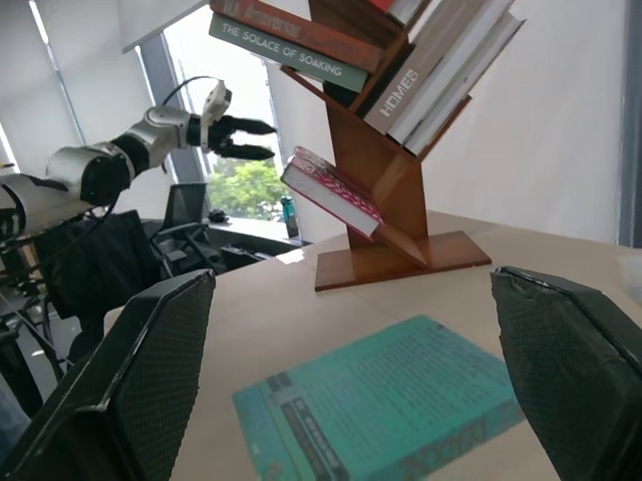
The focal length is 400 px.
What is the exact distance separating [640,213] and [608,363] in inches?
34.37

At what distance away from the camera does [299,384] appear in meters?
0.394

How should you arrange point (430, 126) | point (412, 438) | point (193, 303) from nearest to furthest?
point (193, 303) < point (412, 438) < point (430, 126)

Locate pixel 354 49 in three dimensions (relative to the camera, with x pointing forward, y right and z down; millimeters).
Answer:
(530, 54, -260)

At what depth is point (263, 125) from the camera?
25.71 inches

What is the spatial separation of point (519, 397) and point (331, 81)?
0.541 meters

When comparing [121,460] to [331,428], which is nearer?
[121,460]

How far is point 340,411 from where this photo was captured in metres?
0.345

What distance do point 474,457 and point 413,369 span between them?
0.091m

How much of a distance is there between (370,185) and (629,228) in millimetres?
494

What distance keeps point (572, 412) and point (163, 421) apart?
2.83 inches

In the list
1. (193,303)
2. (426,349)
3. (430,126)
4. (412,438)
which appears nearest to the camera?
(193,303)

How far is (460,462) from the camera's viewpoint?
29.8cm

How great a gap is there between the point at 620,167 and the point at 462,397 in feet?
2.236

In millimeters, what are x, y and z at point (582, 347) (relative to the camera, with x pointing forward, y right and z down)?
(66, 45, 18)

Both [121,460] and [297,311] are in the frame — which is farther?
[297,311]

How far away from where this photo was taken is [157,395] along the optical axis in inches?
2.69

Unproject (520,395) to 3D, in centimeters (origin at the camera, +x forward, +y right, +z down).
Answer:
(8.7, 4.6, 3.4)

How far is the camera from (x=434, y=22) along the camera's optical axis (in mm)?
522

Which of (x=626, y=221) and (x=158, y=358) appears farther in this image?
(x=626, y=221)

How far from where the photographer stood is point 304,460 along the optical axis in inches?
11.92

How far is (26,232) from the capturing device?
0.423 m

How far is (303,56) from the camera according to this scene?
0.537m
